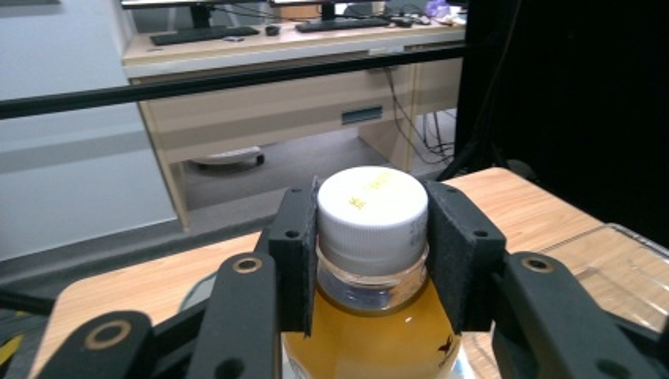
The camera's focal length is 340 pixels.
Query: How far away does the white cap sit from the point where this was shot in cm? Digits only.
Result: 8.6
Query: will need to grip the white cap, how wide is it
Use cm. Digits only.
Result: 2.6
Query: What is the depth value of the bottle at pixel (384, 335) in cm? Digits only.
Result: 8.2
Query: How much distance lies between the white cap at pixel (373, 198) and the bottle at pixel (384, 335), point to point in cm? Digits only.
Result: 3.3
